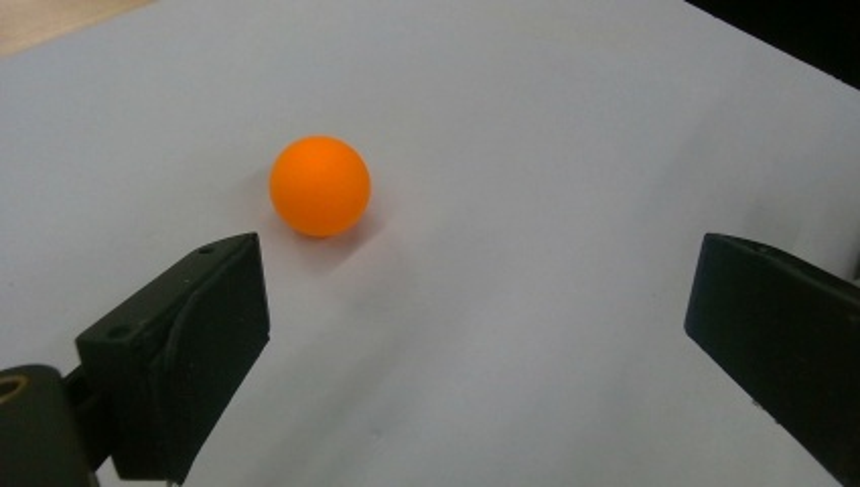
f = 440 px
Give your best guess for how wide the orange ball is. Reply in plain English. 3.8cm
